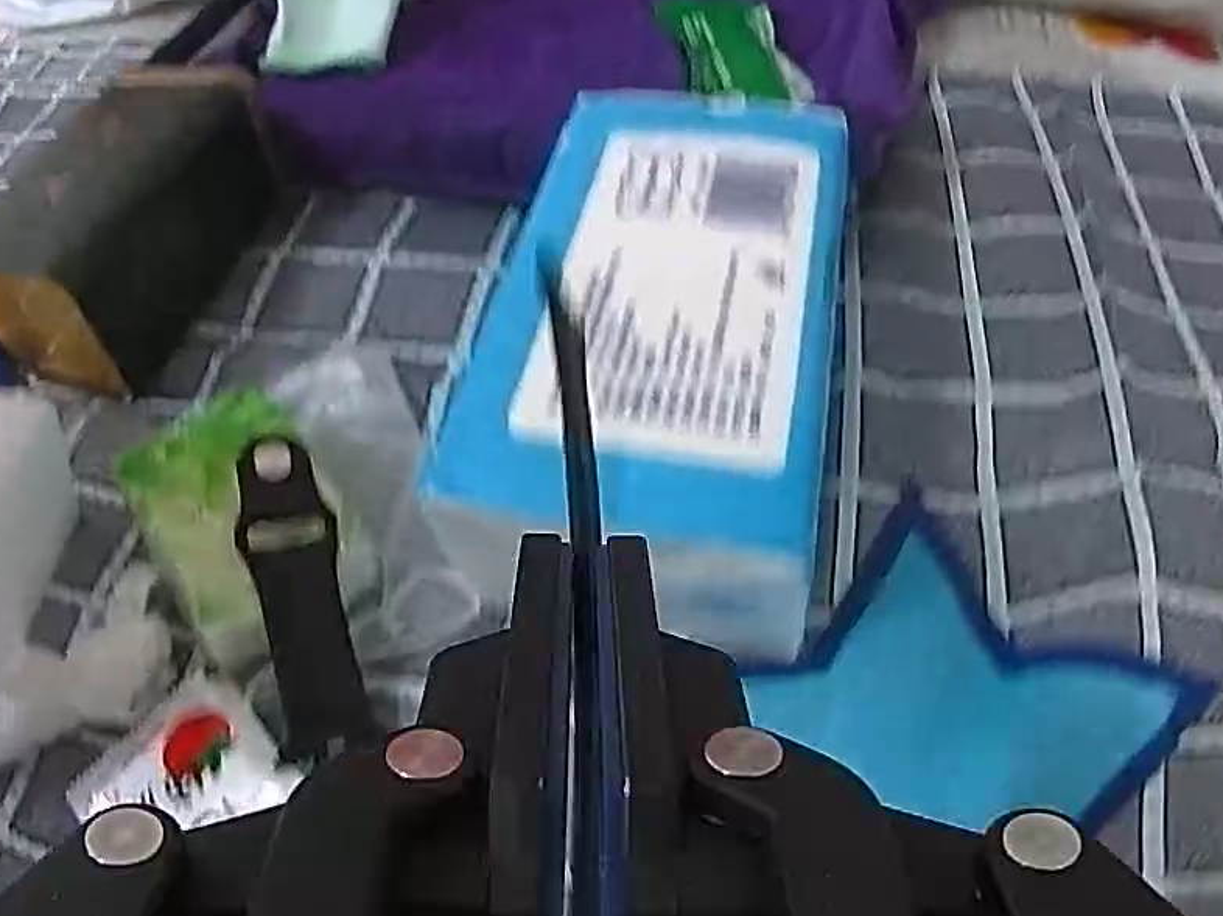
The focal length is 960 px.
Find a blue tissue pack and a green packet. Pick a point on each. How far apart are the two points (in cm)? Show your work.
Blue tissue pack: at (686, 218), depth ~ 26.0 cm
Green packet: at (176, 478), depth ~ 25.4 cm
Offset across the image ~ 16.2 cm
Depth offset = 26.0 - 25.4 = 0.6 cm
Distance = sqrt(offset across the image**2 + depth offset**2) = sqrt(16.2**2 + 0.6**2) = 16.2 cm
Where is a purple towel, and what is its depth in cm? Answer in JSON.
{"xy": [540, 14], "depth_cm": 45.6}
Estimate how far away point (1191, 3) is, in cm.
40.3
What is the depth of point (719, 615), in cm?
21.8
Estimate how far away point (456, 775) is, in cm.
7.5
